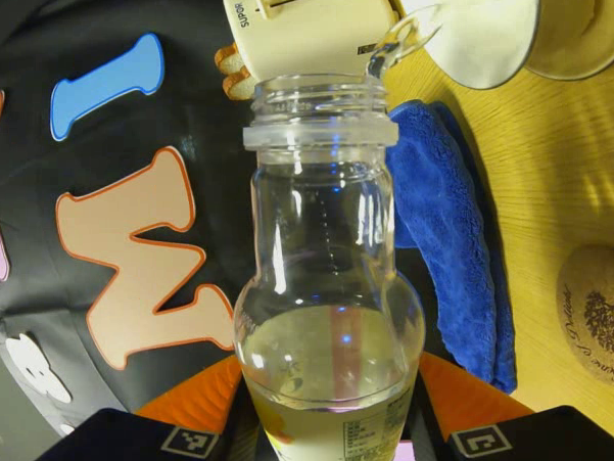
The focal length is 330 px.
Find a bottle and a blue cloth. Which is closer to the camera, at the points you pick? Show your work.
Bottle: at (329, 308), depth ~ 8.6 cm
Blue cloth: at (446, 226), depth ~ 32.2 cm
Depths: 8.6 < 32.2
Answer: bottle
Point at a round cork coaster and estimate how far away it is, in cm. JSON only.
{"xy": [602, 294], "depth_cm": 14.1}
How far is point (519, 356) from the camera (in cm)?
30.2
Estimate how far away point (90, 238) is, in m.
0.51
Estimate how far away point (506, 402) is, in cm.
8.3
